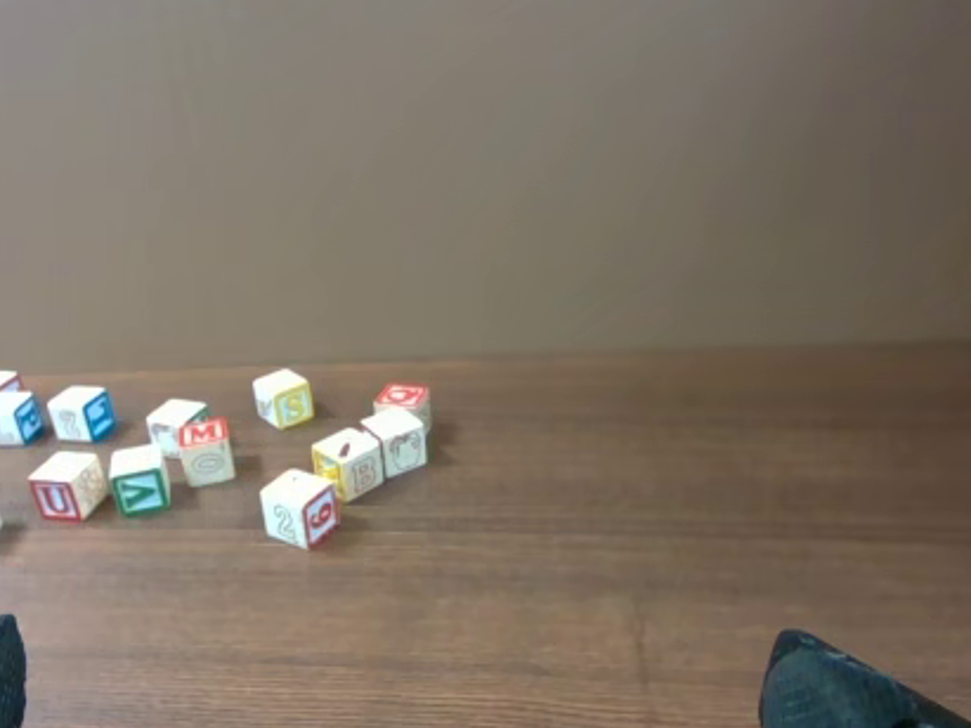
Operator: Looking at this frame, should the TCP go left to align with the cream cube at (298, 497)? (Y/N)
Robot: Y
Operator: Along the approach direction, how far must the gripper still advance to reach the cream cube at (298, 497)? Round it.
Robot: around 0.28 meters
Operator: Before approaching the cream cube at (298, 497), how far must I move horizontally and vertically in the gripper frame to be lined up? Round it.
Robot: left by 0.05 meters, down by 0.16 meters
